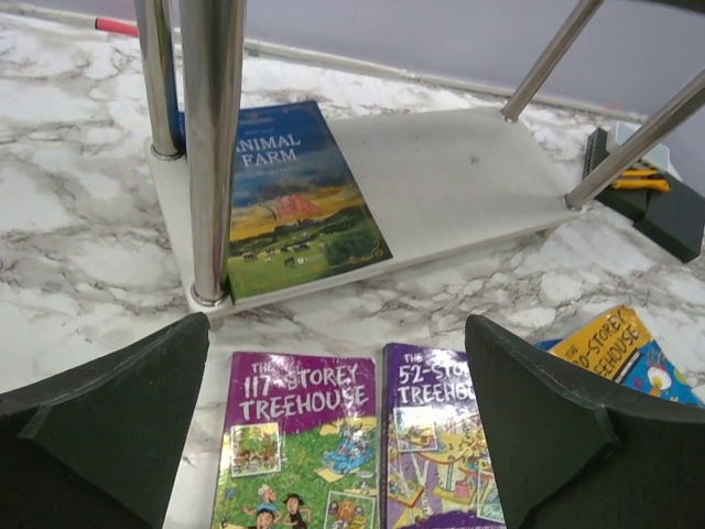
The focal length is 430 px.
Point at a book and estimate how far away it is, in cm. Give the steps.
Pixel: (300, 432)
Edges: (223, 440), (377, 440)
Apparent size = 377 − 223 = 154 px
Real size ≈ 12.7 cm
Distance from the camera = focal length × real size / apparent size = 430 × 12.7 / 154 = 35.5 cm
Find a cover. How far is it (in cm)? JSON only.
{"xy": [302, 226], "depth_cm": 39.4}
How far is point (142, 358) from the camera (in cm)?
10.2
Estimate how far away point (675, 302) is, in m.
0.622
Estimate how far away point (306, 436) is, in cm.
36.2
